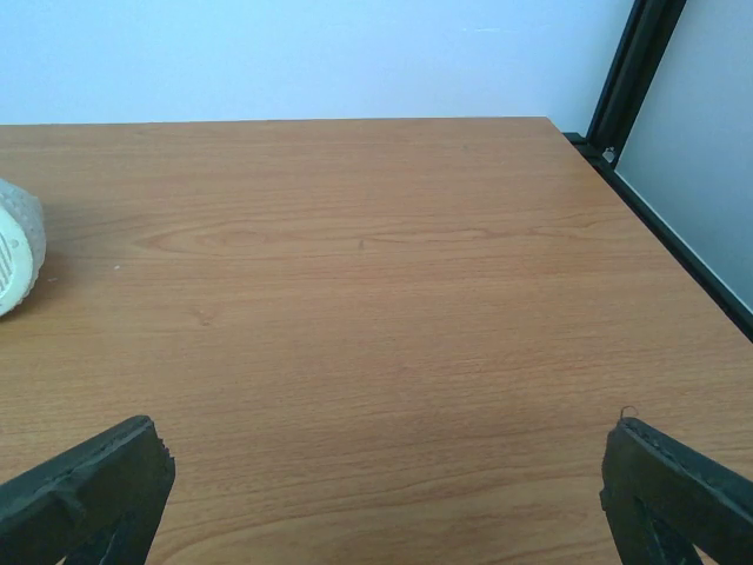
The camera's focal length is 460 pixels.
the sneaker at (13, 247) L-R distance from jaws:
Left 17.7 cm.
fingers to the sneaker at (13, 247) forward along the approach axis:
12.9 cm.
